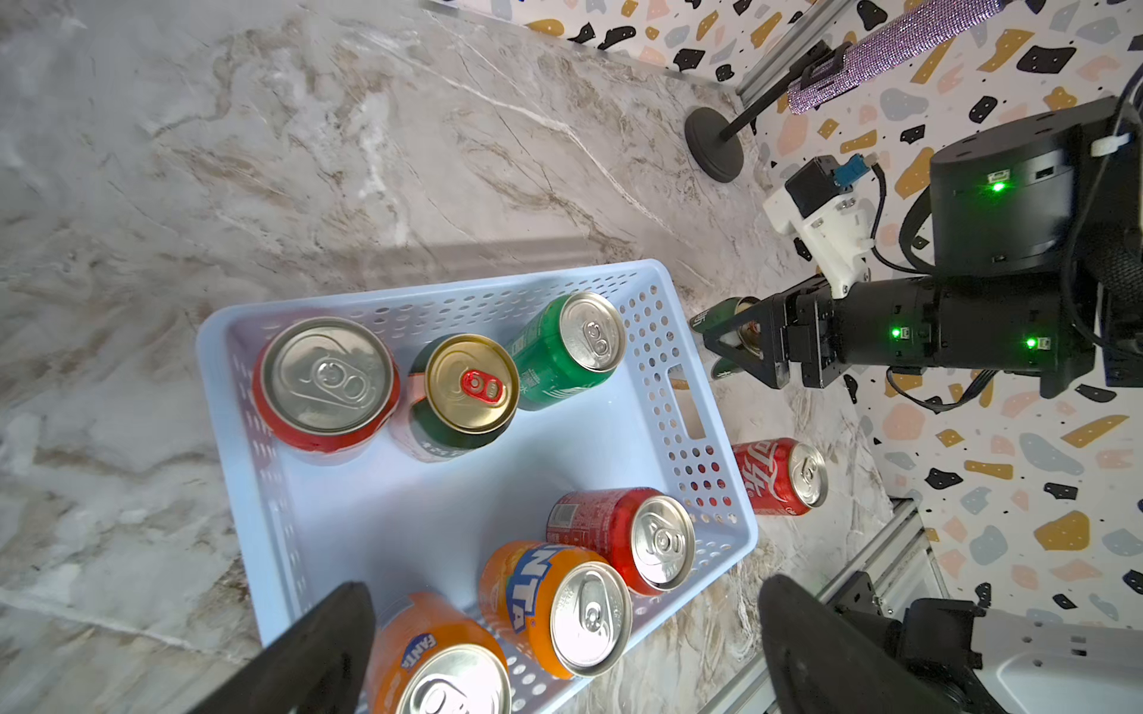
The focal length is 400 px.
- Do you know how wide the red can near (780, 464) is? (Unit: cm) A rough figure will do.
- 7 centimetres.
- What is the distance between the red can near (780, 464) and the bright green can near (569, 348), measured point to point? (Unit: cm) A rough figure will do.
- 22 centimetres.
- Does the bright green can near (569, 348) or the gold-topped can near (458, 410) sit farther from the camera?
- The bright green can.
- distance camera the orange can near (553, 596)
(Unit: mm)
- 216 millimetres.
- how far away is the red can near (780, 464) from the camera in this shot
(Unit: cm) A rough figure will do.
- 35 centimetres.
